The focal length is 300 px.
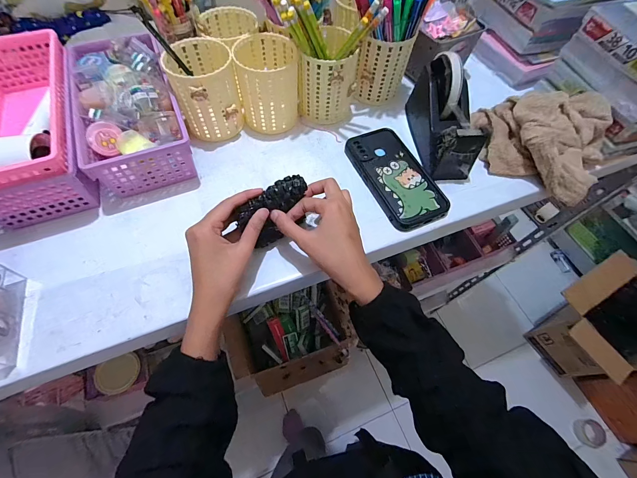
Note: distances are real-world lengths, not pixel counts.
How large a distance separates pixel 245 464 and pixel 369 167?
1213mm

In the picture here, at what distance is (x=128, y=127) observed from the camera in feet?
1.227

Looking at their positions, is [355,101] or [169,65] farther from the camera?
[355,101]

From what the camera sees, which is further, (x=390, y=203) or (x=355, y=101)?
(x=355, y=101)

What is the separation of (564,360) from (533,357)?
0.125m

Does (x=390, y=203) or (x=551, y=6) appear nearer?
(x=390, y=203)

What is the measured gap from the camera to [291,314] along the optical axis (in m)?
0.618

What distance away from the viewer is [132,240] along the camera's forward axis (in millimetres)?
362

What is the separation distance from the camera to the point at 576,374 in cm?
126.9

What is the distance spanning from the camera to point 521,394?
1474 millimetres

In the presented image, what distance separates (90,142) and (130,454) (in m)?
0.332

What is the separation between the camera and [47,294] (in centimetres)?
32.5

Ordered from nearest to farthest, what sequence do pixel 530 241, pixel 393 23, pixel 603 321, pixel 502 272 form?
1. pixel 393 23
2. pixel 530 241
3. pixel 603 321
4. pixel 502 272

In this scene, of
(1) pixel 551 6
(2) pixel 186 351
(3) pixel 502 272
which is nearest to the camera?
(2) pixel 186 351

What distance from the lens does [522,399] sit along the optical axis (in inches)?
58.21

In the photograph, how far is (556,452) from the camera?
274 millimetres

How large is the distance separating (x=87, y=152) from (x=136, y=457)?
1.045 ft

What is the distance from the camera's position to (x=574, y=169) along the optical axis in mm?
401

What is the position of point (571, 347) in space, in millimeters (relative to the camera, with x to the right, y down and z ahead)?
(991, 425, 1183)

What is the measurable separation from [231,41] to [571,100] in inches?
18.54

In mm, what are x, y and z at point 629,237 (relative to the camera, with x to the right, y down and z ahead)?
(1304, -4, 1267)

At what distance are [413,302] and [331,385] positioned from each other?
1751 millimetres

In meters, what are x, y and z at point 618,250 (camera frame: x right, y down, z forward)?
(1.298, 0.049, 1.309)
